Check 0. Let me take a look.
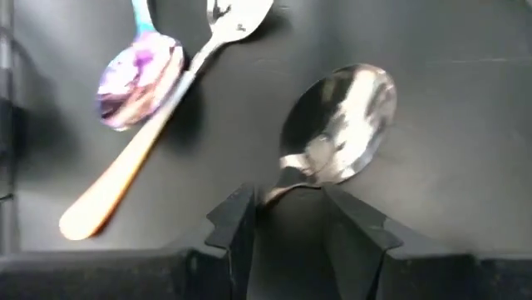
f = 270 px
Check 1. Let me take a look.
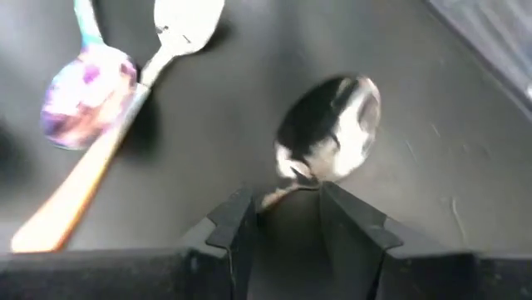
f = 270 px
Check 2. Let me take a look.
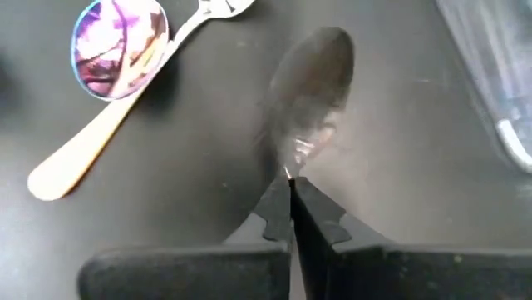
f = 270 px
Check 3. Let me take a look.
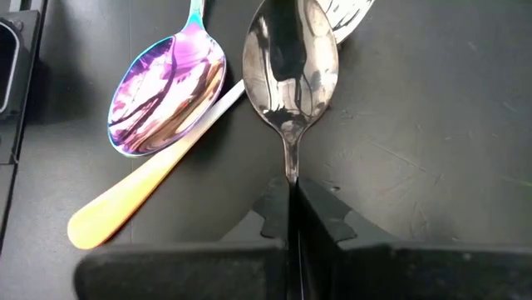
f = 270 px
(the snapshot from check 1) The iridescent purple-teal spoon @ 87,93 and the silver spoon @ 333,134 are 5 inches apart.
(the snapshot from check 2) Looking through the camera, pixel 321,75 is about 6 inches away.
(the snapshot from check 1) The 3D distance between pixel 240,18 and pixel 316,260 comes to 5 inches.
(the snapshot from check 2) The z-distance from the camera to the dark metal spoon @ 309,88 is 6 inches.
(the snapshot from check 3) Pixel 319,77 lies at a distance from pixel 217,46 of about 2 inches.
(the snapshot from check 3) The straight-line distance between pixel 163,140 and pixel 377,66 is 4 inches.
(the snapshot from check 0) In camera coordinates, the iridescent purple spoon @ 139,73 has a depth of 5 inches.
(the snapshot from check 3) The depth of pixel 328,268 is 3 inches.
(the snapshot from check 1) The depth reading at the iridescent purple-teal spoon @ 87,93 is 5 inches.
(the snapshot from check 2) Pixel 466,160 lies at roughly 6 inches from the camera.
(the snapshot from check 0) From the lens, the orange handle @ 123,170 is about 5 inches away.
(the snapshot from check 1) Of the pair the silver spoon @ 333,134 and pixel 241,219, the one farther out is the silver spoon @ 333,134.
